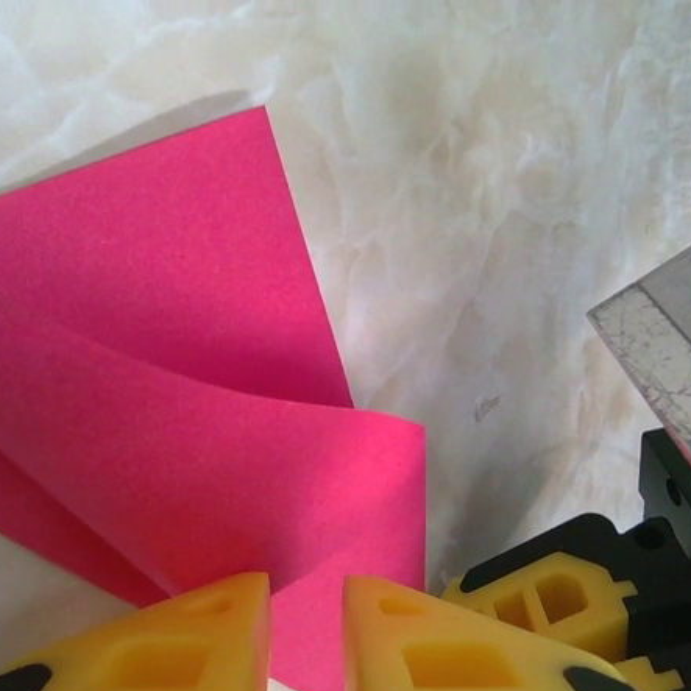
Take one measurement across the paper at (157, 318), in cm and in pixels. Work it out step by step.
Real span ≈ 7.5 cm
Edge pixels: (32, 547), (266, 121)
Apparent span = sqrt((266 - 32)^2 + (547 - 121)^2) = 486 px
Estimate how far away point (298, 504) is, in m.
0.10
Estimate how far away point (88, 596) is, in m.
0.09
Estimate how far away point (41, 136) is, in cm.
7.8
